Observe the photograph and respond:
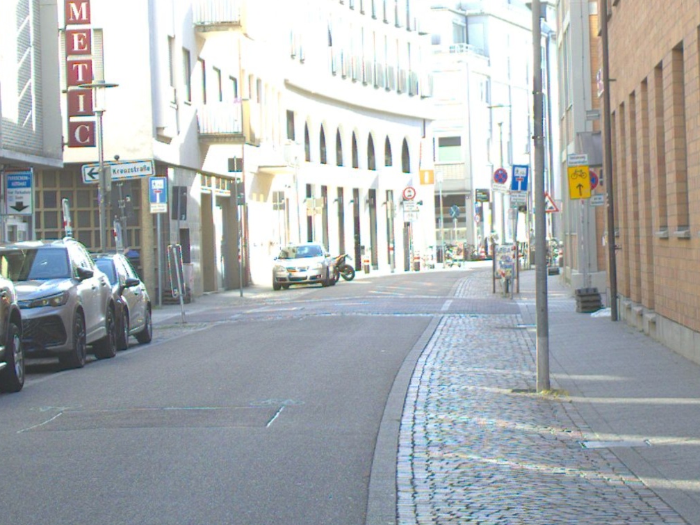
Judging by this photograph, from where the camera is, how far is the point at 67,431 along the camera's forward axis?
18585mm

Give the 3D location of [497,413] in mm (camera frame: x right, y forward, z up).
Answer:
(1222, 19773, -1242)

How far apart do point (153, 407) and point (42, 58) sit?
79.2 ft

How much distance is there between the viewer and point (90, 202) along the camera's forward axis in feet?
162

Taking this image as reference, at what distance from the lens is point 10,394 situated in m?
24.0

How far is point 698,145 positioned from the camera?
89.6ft

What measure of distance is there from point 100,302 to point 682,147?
760cm

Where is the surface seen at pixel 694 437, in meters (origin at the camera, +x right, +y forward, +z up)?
(2.51, 17.44, -1.27)

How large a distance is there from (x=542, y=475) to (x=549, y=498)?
4.67 ft

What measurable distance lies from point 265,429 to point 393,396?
3683mm

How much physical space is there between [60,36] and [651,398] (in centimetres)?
2755

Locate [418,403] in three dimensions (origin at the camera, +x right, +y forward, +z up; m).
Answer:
(0.61, 21.12, -1.24)

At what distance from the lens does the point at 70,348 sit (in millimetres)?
29122

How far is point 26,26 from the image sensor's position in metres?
42.8

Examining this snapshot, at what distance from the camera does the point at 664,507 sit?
1307 cm

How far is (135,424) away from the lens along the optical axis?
63.0ft

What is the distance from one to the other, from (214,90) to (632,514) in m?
53.9

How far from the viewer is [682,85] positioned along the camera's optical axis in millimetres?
30305
